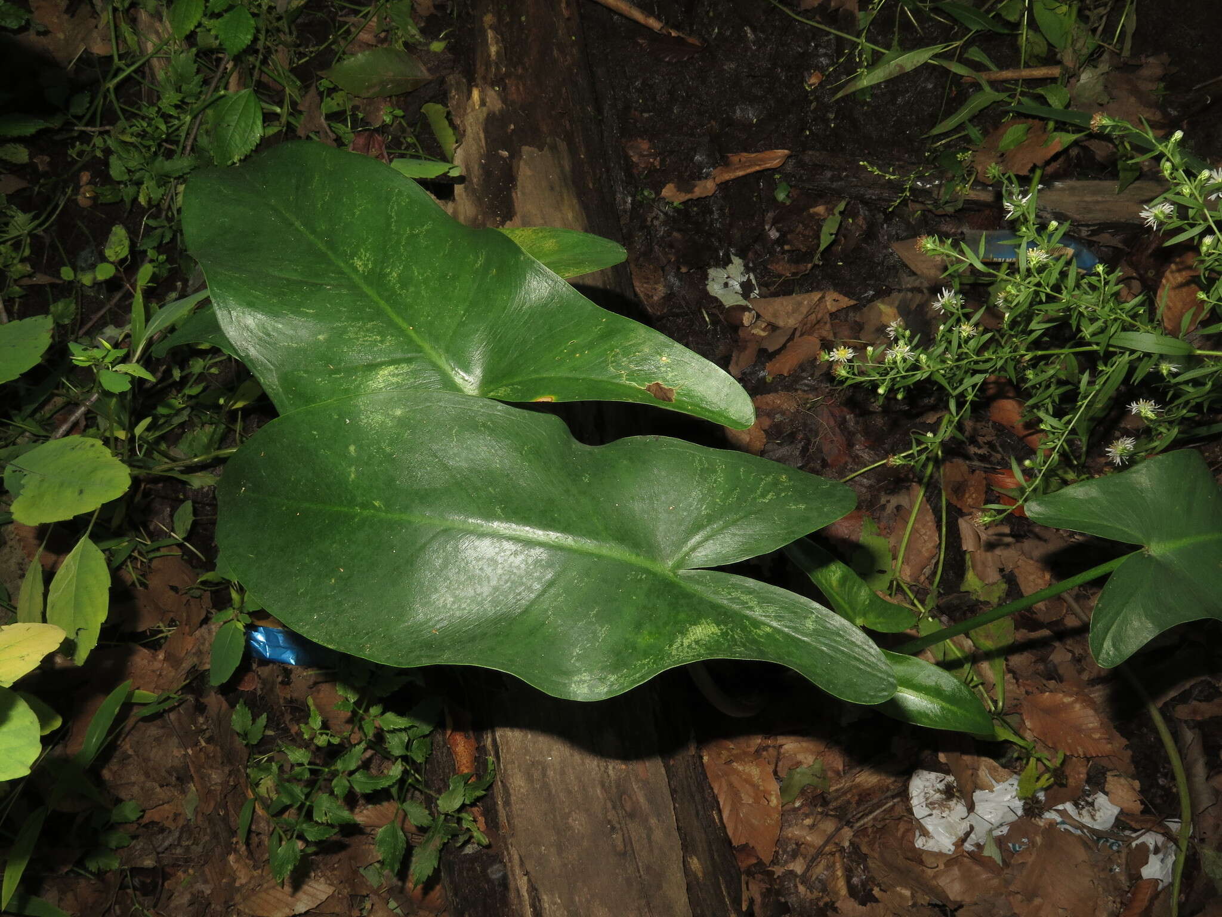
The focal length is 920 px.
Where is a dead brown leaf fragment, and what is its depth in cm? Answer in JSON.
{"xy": [725, 174], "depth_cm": 36.3}
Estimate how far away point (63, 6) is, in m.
0.352
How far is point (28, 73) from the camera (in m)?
0.347
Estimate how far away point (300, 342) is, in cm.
21.6
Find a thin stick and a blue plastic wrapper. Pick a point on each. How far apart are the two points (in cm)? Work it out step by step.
Thin stick: pixel (1020, 73), depth ≈ 35.5 cm
Blue plastic wrapper: pixel (1009, 247), depth ≈ 34.4 cm
Offset in the image plane ≈ 7.0 cm
Depth offset = 35.5 − 34.4 = 1.1 cm
Distance = √(offset in the image plane² + depth offset²) = √(7.0² + 1.1²) = 7.1 cm
